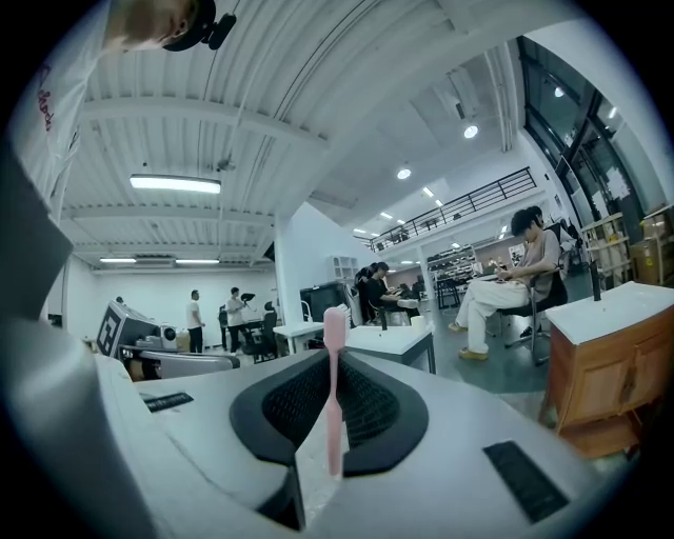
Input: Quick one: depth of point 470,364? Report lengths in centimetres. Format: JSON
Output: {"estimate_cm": 97.5}
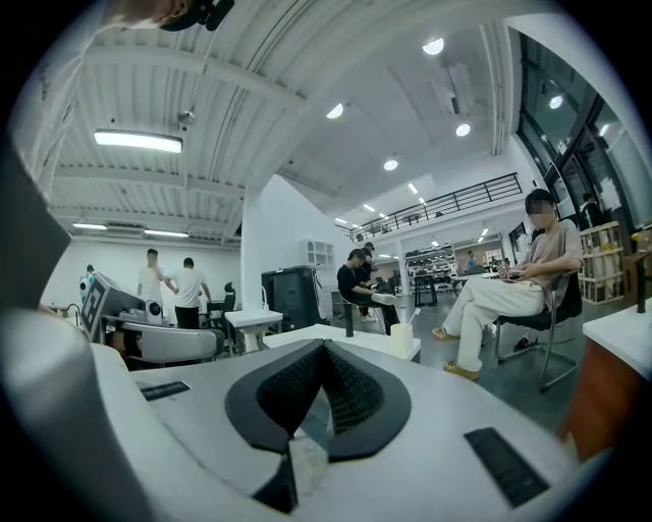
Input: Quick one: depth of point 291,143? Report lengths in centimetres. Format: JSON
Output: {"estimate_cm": 144.9}
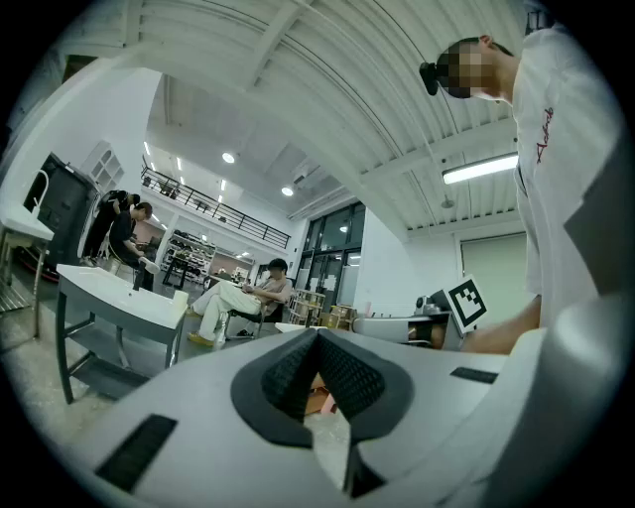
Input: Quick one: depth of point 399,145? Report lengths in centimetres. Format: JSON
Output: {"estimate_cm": 140.9}
